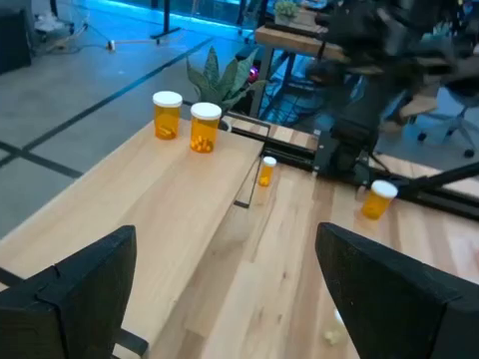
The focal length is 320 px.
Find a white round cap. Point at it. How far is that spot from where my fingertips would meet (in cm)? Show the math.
Where the fingertips would meet: pixel (226, 239), depth ≈ 11.0 cm
White round cap: pixel (168, 99), depth ≈ 50.0 cm
Ahead = object depth - fingertip depth = 50.0 - 11.0 = 39.0 cm
Right of the fingertips ≈ -5.4 cm
Down from the fingertips ≈ -14.8 cm
Straight-line distance = √(ahead² + right² + down²) = √(39.0² + (-5.4)² + (-14.8)²) = 42.1 cm
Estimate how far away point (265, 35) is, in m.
1.930
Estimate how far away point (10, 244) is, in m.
0.331
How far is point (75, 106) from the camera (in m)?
2.733
